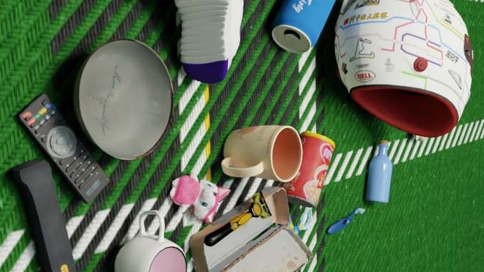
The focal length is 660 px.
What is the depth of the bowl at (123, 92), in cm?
82.6
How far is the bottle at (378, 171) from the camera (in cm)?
139.9
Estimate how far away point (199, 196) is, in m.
0.950
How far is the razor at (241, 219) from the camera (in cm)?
101.1
